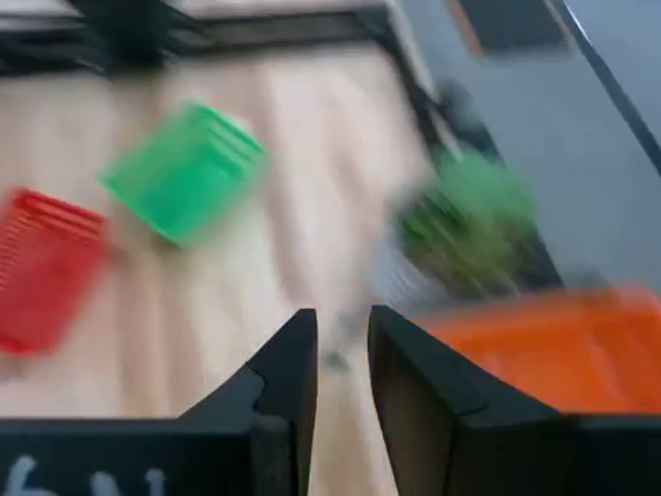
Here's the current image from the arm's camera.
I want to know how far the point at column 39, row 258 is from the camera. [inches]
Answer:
18.3 in
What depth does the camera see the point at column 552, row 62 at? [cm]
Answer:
193.0 cm
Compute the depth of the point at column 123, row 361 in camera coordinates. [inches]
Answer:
17.3 in
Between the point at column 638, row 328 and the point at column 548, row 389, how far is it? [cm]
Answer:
7.0 cm
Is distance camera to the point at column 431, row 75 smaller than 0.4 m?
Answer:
no
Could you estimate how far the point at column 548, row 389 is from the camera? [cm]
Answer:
32.6 cm
